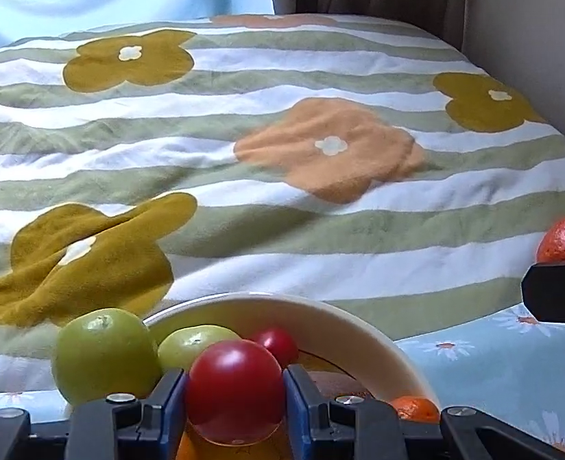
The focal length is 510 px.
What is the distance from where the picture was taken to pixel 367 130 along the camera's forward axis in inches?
32.57

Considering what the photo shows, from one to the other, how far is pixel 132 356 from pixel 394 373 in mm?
143

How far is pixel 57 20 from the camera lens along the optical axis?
4.227 ft

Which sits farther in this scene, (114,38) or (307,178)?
(114,38)

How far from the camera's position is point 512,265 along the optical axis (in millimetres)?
617

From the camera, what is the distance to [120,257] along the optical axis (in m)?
0.58

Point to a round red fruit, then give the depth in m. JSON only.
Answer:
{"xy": [235, 393], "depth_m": 0.135}

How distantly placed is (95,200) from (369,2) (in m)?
1.04

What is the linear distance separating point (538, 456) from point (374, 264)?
21.67 inches

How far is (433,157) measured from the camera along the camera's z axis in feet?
2.61

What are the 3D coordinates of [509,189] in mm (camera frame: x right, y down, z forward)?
(348, -66, 728)

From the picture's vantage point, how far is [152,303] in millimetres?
553

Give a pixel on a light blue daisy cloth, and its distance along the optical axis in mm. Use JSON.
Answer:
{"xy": [554, 393], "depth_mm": 301}

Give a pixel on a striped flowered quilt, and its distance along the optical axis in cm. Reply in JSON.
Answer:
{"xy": [177, 145], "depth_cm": 78.5}

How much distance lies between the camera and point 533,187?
2.377 ft

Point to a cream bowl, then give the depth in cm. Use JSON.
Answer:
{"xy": [372, 334], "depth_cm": 28.6}

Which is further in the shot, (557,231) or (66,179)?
(66,179)

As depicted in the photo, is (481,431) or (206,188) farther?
(206,188)

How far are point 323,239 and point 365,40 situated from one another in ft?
2.16

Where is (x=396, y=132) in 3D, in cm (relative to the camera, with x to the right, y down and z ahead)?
(19.2, -16.4, 83.4)

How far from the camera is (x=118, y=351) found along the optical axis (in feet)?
0.73
